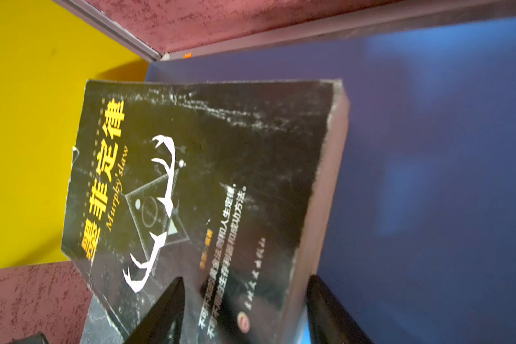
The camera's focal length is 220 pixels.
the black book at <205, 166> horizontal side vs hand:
Left.
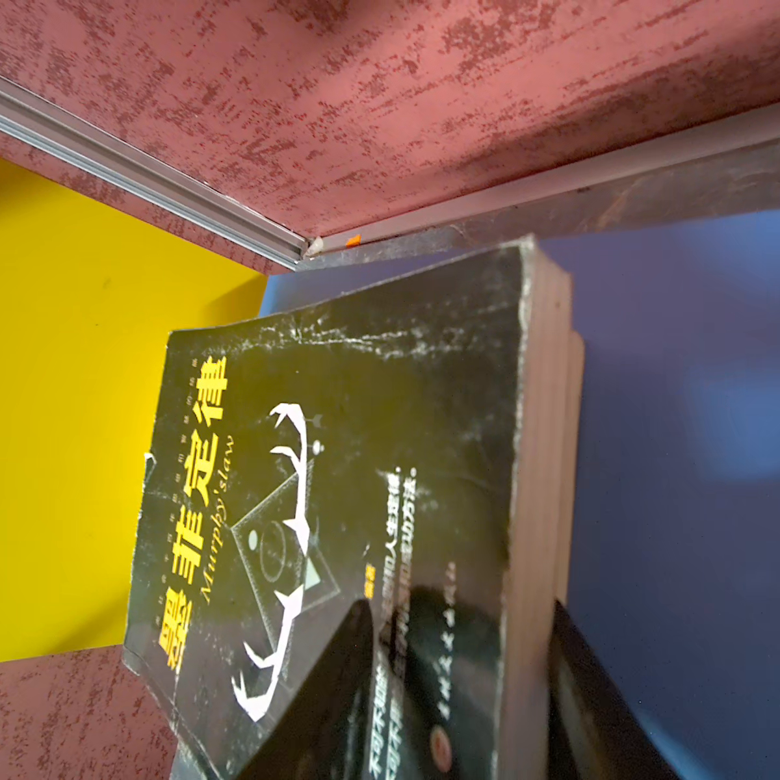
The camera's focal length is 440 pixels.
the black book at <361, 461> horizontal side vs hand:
Left.
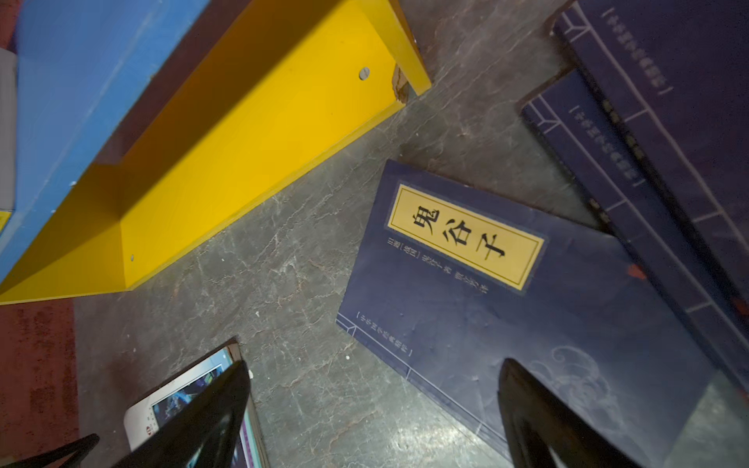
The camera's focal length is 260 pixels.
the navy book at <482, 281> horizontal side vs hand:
Right.
